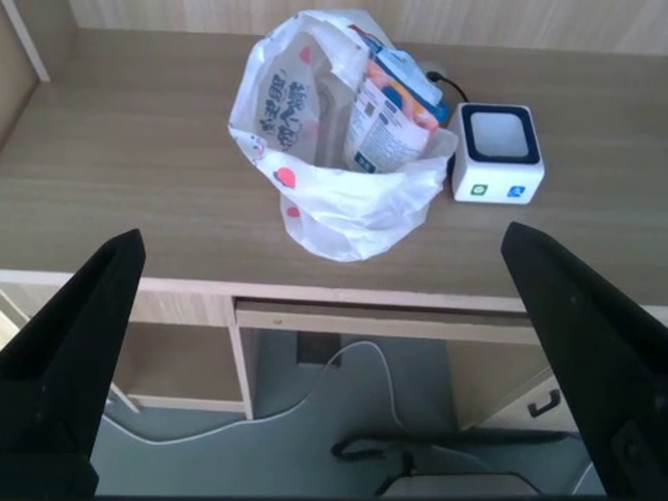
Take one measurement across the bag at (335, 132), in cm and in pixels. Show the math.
Actual size ≈ 27.4 cm
Opposite edges: (268, 35), (406, 234)
Size in pixels = √((406 − 268)² + (234 − 35)²) = 242 px
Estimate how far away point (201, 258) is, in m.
0.516
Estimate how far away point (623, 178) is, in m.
0.600
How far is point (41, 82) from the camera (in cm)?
68.2
